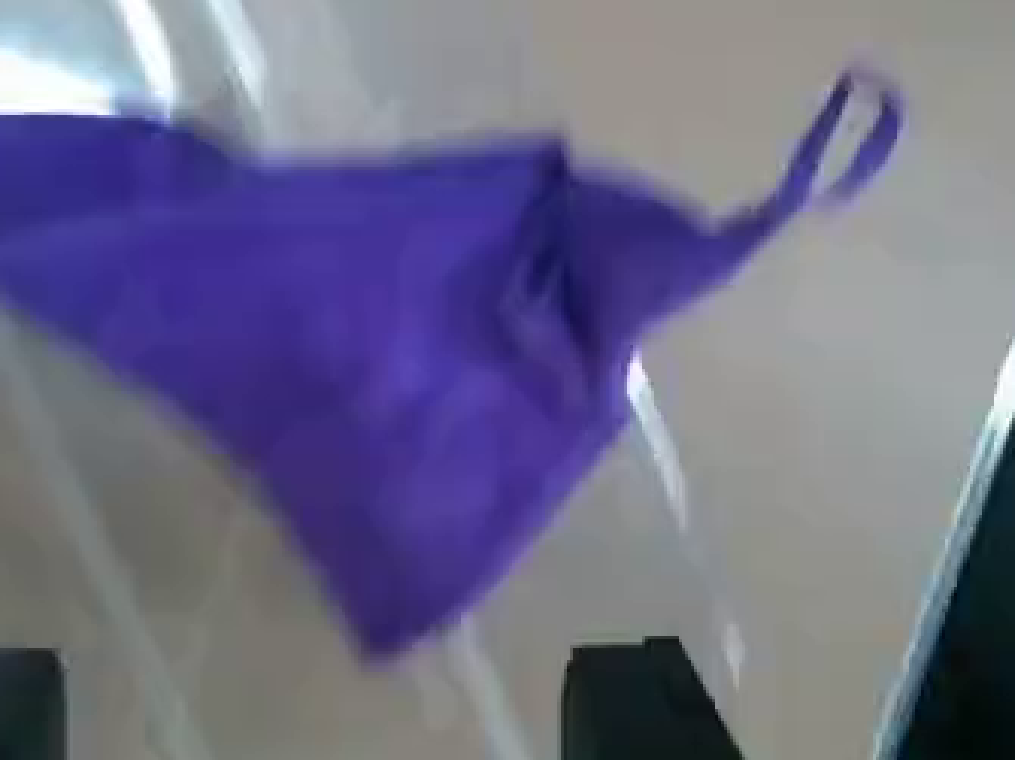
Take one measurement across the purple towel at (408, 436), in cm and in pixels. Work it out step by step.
Actual size ≈ 13.3 cm
Endpoints: (398, 160), (416, 641)
Size in pixels = √((416 - 398)² + (641 - 160)²) = 481 px
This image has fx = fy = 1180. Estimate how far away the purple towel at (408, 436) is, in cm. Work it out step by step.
Depth = focal length × actual size / size in pixels = 1180 × 13.3 / 481 = 32.6 cm
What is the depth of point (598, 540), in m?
0.50
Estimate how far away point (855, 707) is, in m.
0.55
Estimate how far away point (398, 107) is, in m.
0.45
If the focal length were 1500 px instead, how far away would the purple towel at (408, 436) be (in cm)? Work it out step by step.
Depth = focal length × actual size / size in pixels = 1500 × 13.3 / 481 = 41.5 cm
